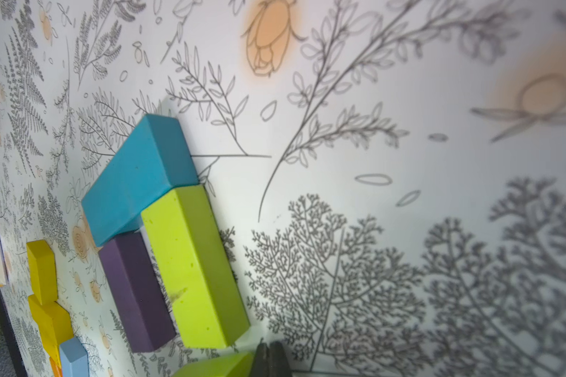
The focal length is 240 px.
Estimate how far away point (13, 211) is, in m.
0.328
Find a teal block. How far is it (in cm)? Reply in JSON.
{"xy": [138, 175], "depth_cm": 10.4}
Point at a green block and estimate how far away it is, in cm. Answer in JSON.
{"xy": [193, 266], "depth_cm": 9.3}
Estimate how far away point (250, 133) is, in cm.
8.5
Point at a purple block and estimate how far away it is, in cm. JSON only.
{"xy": [138, 292], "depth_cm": 13.0}
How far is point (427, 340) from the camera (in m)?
0.065
